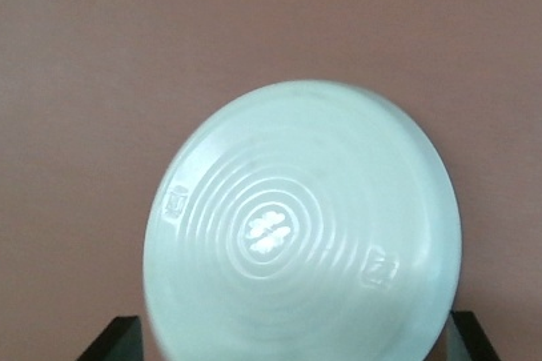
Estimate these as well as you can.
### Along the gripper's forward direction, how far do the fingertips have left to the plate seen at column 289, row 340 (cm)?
8 centimetres

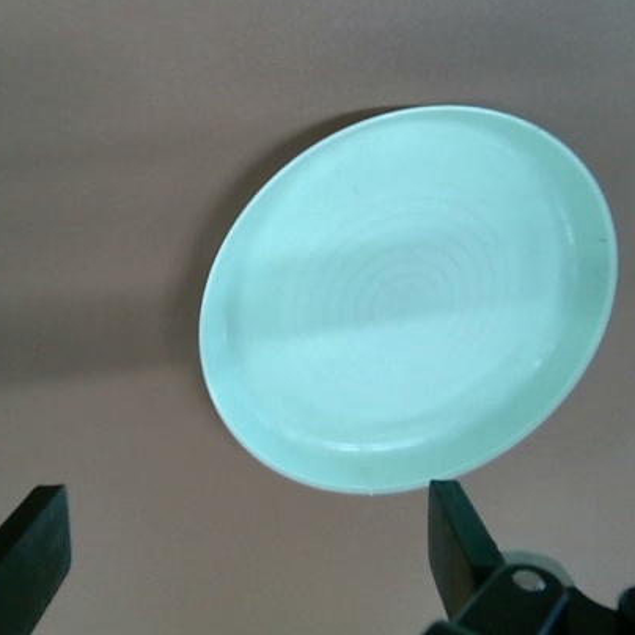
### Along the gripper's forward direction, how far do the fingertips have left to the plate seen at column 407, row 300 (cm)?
11 centimetres

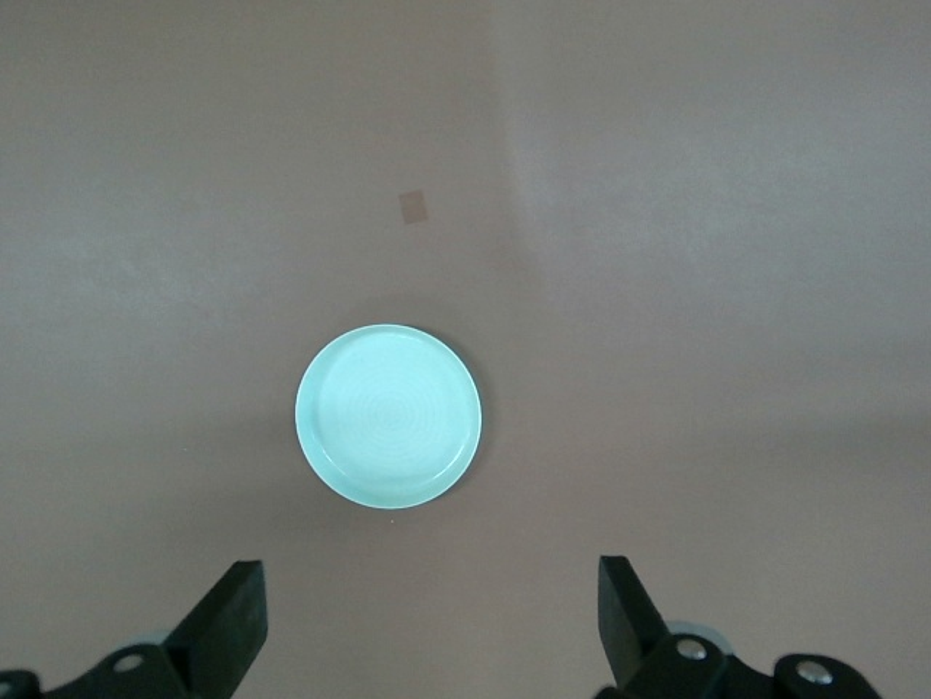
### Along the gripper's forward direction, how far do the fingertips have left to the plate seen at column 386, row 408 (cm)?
41 centimetres

